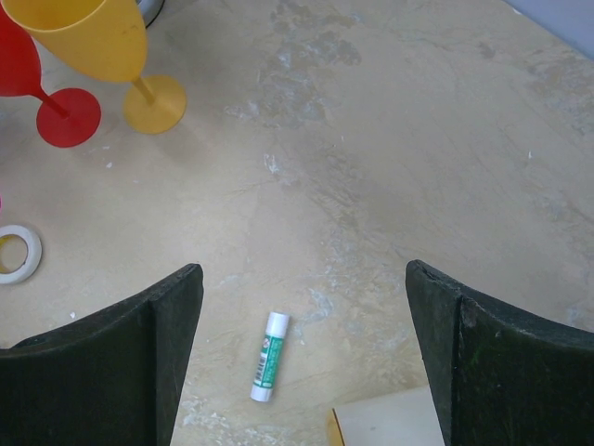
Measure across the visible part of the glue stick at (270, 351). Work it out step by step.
Physical span ≈ 8.1 cm
Edge pixels: (259, 400), (279, 313)
Apparent span = √((279 − 259)² + (400 − 313)²) = 89 px
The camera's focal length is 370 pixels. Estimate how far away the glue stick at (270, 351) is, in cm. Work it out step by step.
Distance = focal length × physical span ÷ apparent span = 370 × 8.1 ÷ 89 = 33.7 cm
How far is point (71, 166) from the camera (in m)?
0.408
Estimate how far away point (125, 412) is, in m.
0.087
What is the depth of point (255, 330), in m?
0.367
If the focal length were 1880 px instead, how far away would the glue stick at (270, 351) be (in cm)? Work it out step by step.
Distance = focal length × physical span ÷ apparent span = 1880 × 8.1 ÷ 89 = 171.1 cm
